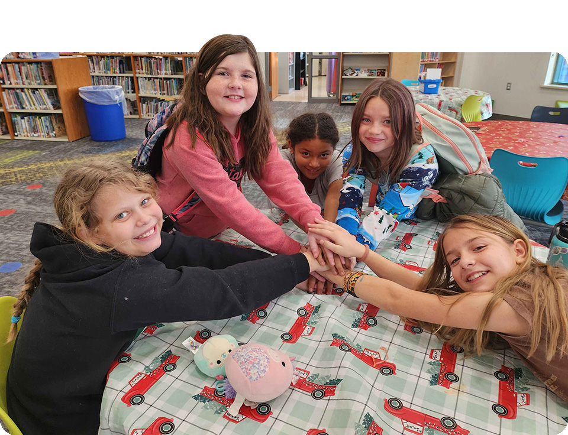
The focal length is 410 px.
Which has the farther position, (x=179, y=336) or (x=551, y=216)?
(x=551, y=216)

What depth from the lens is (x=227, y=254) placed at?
4.06 ft

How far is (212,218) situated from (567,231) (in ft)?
3.84

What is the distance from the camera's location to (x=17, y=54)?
484 cm

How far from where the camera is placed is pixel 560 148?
2.45 m

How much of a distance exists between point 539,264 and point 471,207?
61 centimetres

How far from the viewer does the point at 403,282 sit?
1.20m

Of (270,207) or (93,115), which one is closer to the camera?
(270,207)

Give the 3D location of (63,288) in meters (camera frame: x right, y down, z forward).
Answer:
(-0.47, 0.15, 0.87)

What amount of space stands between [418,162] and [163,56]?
5.53 meters

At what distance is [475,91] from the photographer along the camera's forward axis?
4.43 meters

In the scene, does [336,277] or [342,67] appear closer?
[336,277]

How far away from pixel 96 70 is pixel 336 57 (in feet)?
13.2

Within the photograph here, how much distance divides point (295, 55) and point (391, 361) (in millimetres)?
9044

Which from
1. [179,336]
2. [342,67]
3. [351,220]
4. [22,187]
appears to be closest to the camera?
[179,336]

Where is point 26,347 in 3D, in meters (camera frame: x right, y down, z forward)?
(-0.57, 0.29, 0.90)

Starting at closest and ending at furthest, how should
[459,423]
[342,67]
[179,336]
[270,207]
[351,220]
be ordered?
[459,423], [179,336], [351,220], [270,207], [342,67]

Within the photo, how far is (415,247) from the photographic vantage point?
4.76ft

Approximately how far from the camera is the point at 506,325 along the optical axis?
0.89 meters

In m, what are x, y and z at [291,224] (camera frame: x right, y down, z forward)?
(0.03, 0.03, 1.62)

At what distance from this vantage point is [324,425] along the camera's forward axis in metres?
0.78

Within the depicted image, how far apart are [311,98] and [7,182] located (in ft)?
18.1

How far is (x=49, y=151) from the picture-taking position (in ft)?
15.0
